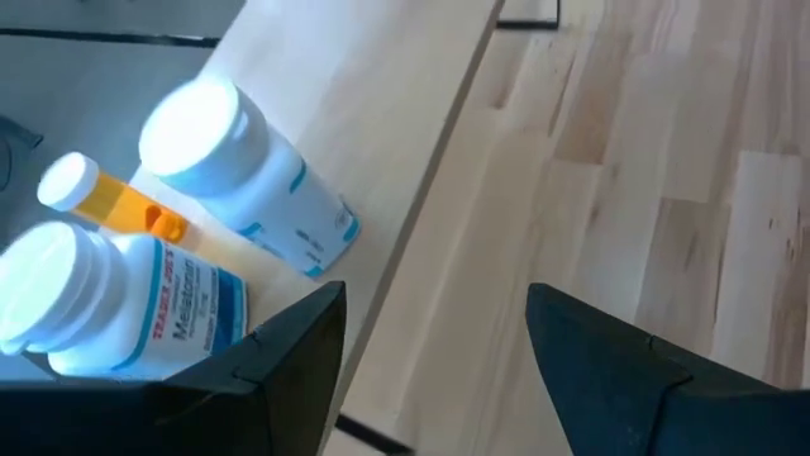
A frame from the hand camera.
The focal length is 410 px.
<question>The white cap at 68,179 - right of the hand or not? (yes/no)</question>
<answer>no</answer>
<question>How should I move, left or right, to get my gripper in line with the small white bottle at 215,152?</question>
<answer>Should be left.</answer>
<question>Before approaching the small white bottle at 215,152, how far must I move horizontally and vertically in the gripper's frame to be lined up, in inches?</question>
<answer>Move 2.7 inches left and 1.4 inches up.</answer>
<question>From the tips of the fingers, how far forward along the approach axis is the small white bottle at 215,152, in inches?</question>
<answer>Estimated 1.1 inches.</answer>
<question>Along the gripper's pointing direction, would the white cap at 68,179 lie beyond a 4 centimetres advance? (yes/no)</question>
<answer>yes</answer>
